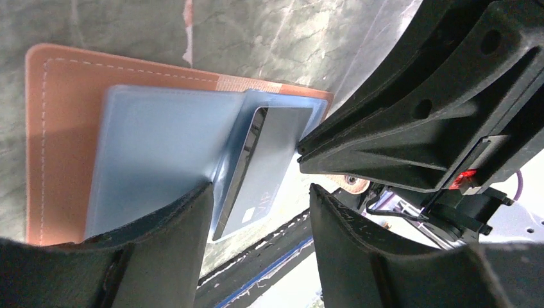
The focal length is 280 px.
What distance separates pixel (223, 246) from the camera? 205 millimetres
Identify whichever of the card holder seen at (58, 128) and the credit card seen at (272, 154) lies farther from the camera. the credit card
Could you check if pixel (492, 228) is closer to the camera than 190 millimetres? no
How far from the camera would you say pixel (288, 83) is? 151 millimetres
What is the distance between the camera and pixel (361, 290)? 63 millimetres
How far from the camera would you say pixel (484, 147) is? 124 millimetres
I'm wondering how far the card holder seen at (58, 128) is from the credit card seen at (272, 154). 103 millimetres
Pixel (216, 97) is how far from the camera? 121 millimetres
